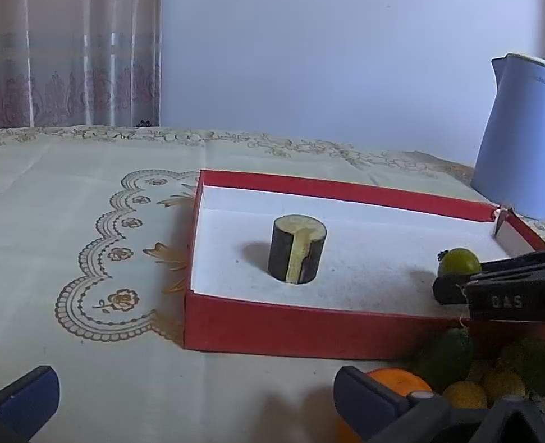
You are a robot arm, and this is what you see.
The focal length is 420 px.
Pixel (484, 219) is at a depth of 40 centimetres.
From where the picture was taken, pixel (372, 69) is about 114 centimetres away.
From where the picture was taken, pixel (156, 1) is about 118 centimetres away.
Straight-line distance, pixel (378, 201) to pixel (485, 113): 96 centimetres.
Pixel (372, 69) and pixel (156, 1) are 70 centimetres apart.
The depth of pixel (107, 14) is 105 centimetres.
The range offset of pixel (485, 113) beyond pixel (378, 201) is 72 centimetres.
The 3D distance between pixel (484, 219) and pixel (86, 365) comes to 39 centimetres.
